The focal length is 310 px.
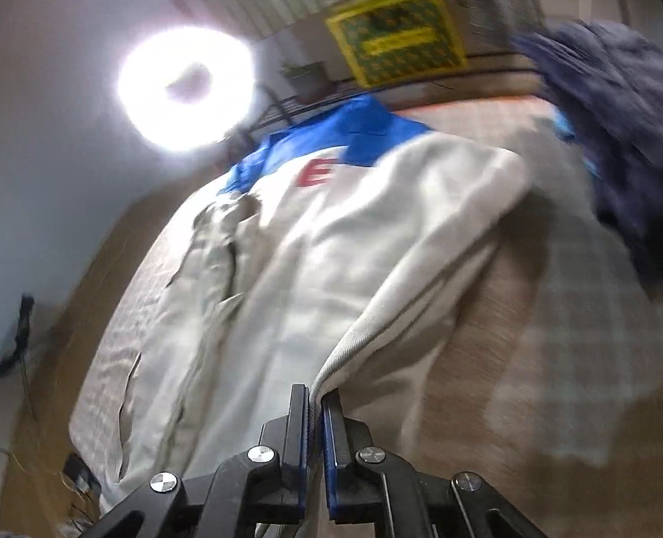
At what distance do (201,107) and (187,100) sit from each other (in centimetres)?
3.8

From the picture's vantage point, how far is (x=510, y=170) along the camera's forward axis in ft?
0.72

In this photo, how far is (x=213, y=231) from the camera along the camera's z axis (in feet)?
1.27

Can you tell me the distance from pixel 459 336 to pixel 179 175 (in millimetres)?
2334

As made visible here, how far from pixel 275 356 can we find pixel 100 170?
2804mm

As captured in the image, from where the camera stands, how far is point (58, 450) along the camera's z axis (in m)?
0.86

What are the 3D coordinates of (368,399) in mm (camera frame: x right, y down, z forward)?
(24, 79, 181)

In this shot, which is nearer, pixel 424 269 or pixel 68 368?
pixel 424 269

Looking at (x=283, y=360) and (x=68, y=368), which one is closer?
(x=283, y=360)

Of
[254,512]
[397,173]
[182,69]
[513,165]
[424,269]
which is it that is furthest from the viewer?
[182,69]

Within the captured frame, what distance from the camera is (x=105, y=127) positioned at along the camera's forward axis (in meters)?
1.75

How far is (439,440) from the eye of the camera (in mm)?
160

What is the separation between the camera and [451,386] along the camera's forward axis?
17.9 centimetres

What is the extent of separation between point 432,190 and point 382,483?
0.835 ft

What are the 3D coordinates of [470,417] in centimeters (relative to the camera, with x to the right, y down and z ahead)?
(8.6, 8.6, 16.1)

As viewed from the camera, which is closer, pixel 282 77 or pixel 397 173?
pixel 397 173

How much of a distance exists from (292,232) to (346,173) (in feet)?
0.34

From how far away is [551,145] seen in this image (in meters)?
0.29

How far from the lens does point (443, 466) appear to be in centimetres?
14.8

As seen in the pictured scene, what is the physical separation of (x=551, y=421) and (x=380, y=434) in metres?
0.11

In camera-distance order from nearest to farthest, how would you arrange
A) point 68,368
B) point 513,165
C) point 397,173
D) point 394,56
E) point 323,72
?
point 513,165 → point 397,173 → point 394,56 → point 323,72 → point 68,368

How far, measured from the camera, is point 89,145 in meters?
1.90

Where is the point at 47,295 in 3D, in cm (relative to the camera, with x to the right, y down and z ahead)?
(-221.1, 12.4, 171.1)
